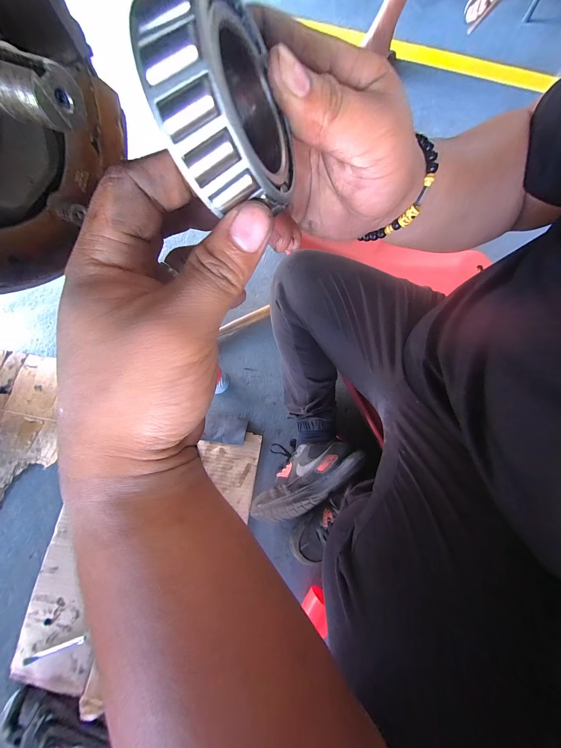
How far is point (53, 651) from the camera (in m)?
0.527
